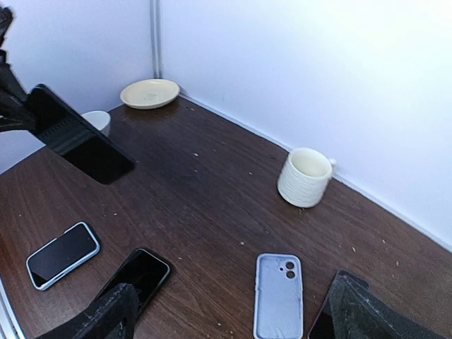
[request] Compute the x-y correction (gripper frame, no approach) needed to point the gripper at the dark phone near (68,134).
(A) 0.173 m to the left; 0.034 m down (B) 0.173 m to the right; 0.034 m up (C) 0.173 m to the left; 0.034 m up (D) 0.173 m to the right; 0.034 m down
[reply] (C)
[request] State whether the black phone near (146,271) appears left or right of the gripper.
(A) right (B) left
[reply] (B)
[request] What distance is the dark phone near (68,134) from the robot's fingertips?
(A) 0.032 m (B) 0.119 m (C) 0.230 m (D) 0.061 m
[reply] (C)
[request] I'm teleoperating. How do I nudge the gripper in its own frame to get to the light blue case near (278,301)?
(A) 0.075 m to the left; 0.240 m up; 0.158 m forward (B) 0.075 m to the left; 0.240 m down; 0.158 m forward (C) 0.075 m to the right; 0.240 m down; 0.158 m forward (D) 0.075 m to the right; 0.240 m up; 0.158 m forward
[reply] (C)
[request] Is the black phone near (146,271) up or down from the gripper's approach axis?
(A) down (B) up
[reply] (A)
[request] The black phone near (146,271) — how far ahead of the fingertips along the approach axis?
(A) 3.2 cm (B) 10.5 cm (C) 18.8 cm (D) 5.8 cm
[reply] (C)
